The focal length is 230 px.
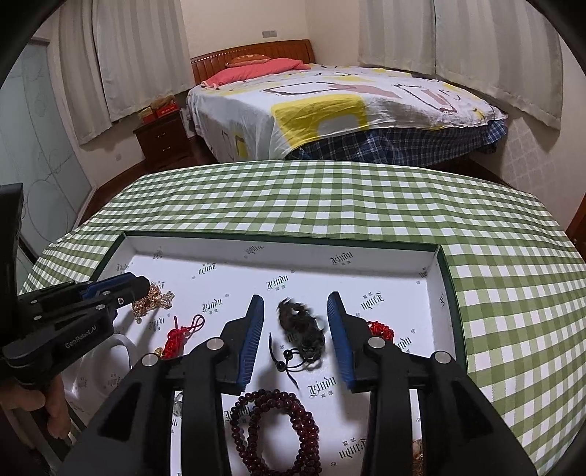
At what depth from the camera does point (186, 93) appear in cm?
164.5

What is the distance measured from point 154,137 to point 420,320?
220.6cm

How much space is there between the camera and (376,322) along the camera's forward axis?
0.140m

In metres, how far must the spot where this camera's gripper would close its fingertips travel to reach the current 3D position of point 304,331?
0.023

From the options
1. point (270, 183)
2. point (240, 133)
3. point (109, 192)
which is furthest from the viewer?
point (109, 192)

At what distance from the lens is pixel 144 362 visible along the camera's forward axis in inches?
2.32

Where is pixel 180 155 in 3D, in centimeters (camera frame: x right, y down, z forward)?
(-109.4, -84.4, 178.5)

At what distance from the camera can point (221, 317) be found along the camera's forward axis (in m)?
0.166

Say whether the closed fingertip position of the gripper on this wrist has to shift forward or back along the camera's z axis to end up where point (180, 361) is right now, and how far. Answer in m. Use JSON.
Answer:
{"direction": "back", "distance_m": 0.059}

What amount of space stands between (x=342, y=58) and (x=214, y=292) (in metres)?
2.512

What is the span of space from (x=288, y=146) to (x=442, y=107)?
2.231 ft

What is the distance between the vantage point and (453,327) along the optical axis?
0.109m

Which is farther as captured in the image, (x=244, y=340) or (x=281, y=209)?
(x=281, y=209)

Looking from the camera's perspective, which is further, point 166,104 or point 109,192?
point 109,192

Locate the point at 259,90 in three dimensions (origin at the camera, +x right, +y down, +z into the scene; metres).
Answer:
(-0.114, -0.479, 0.572)

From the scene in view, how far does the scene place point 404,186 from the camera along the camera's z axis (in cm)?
29.3

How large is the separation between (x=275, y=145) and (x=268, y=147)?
2.8 centimetres

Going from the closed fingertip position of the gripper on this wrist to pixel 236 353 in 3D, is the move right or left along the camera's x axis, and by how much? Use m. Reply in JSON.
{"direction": "left", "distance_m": 0.023}

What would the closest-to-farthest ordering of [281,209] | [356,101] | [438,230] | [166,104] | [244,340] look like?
[244,340]
[438,230]
[281,209]
[356,101]
[166,104]

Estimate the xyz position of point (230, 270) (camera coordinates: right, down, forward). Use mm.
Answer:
(-60, 23, 198)

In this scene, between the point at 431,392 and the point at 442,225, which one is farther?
the point at 442,225

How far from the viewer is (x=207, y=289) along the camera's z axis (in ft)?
0.612

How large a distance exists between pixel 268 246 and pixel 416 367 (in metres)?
0.141

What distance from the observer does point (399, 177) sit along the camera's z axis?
0.309 meters

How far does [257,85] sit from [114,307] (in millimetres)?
963

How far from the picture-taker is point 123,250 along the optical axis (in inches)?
8.41

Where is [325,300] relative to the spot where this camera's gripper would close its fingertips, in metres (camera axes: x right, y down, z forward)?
(0.021, 0.006, 0.038)
